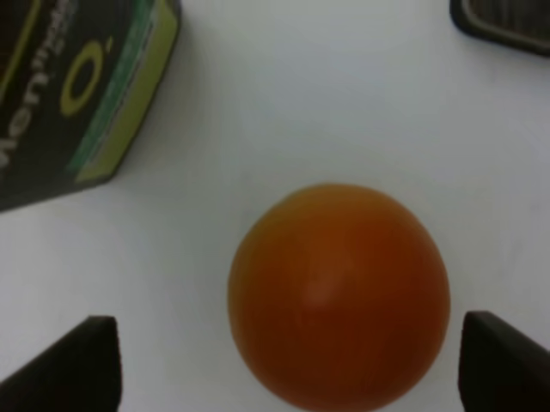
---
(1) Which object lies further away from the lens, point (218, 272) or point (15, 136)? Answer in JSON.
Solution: {"estimate": "point (218, 272)"}
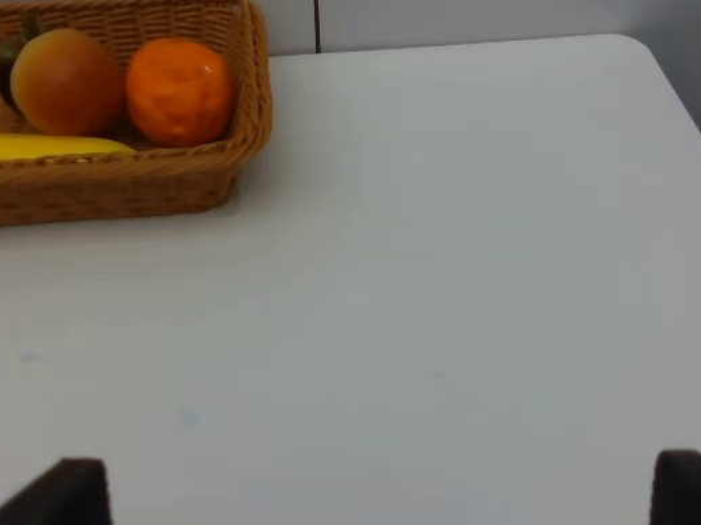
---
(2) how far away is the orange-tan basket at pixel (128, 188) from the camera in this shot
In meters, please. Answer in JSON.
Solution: {"estimate_m": 0.479}
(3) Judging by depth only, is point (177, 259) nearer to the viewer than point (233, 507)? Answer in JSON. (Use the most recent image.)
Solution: {"estimate": false}
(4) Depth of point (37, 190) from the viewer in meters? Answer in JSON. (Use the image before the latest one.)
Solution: {"estimate_m": 0.106}
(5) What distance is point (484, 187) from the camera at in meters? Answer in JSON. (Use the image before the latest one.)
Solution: {"estimate_m": 0.177}
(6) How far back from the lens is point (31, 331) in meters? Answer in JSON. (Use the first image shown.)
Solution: {"estimate_m": 0.179}
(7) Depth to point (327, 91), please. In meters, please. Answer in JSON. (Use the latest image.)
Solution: {"estimate_m": 0.614}
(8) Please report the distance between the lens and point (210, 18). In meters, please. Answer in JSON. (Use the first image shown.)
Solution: {"estimate_m": 0.166}
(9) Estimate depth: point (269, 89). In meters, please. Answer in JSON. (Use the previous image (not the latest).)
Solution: {"estimate_m": 0.170}
